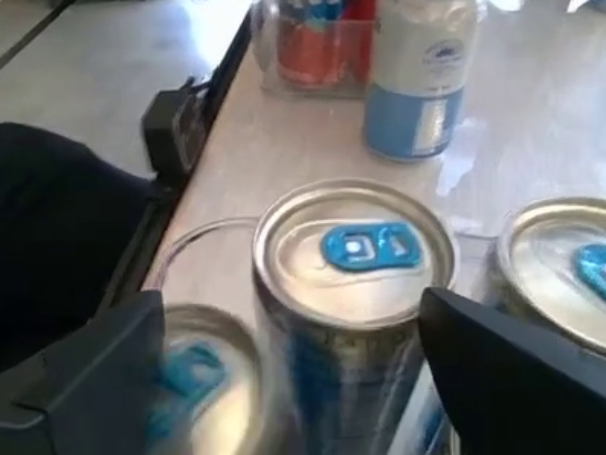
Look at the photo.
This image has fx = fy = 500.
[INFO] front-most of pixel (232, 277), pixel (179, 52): pixel (232, 277)
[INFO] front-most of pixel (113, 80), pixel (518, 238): pixel (518, 238)
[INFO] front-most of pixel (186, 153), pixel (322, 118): pixel (186, 153)
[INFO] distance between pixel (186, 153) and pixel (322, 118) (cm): 11.4
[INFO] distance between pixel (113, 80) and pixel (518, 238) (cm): 189.5
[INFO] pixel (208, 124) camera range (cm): 38.0
